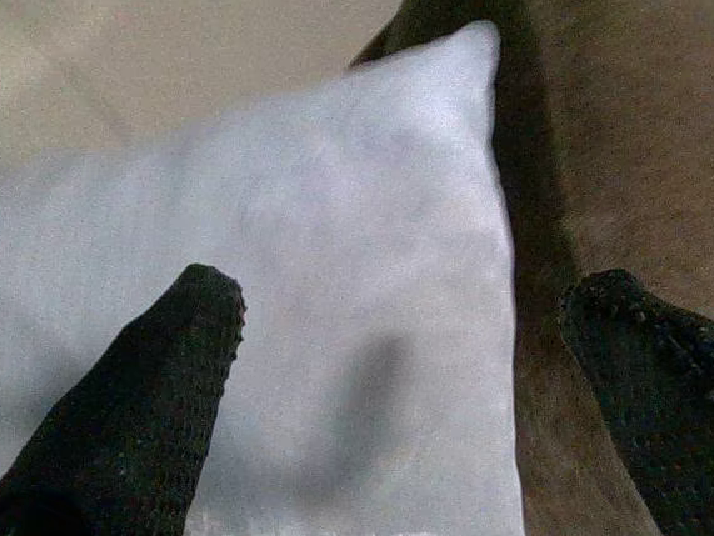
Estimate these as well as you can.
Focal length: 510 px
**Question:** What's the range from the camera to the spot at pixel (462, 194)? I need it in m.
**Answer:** 0.209 m

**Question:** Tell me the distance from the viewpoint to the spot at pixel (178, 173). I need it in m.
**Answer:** 0.218 m

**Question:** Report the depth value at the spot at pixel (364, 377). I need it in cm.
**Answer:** 18.7 cm

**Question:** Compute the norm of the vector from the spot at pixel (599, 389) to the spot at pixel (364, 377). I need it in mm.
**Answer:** 106 mm

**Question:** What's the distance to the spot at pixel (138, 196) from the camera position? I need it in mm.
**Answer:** 218 mm

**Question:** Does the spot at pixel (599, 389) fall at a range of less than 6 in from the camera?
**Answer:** yes

